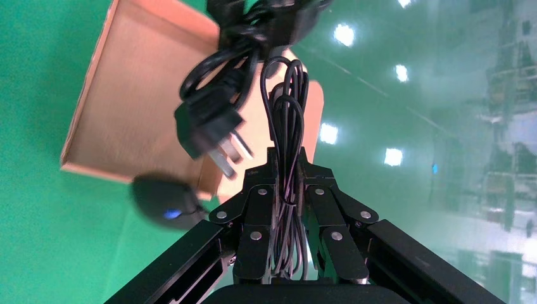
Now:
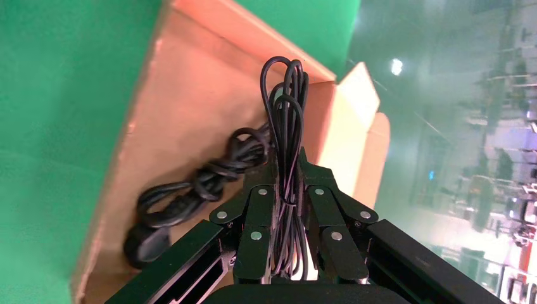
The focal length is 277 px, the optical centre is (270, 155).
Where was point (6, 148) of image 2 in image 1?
[26, 83]
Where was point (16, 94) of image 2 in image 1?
[31, 53]
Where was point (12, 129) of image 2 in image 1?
[29, 73]
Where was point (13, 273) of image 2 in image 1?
[32, 157]
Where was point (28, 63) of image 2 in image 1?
[37, 36]
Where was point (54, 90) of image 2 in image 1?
[52, 52]
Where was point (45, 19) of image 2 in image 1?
[46, 12]
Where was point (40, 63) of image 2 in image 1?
[44, 36]
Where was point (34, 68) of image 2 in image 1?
[40, 39]
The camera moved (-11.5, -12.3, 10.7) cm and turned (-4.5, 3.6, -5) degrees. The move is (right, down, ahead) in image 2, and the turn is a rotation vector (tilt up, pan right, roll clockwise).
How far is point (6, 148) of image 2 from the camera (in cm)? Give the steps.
In image 1: (26, 83)
Lens distortion: small
Without the rotation = (26, 83) rotated by (4.5, -3.6, 5) degrees = (-5, 30)
Shift in y = 30 − 148 = -118 px
Pixels from centre = 30 − 155 = -125 px
Depth = (focal length × move down − pixels from centre × move ahead) ÷ shift = (277 × (-12.3) − (-125) × 10.7) ÷ (-118) = (-3407.1 − (-1337.5)) ÷ (-118) = -2069.6 ÷ (-118) = 17.5 cm
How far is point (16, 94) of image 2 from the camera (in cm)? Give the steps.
In image 1: (31, 53)
Lens distortion: small
Without the rotation = (31, 53) rotated by (4.5, -3.6, 5) degrees = (1, -3)
Shift in y = -3 − 94 = -97 px
Pixels from centre = -3 − 155 = -158 px
Depth = (focal length × move down − pixels from centre × move ahead) ÷ shift = (277 × (-12.3) − (-158) × 10.7) ÷ (-97) = (-3407.1 − (-1690.6)) ÷ (-97) = -1716.5 ÷ (-97) = 17.7 cm
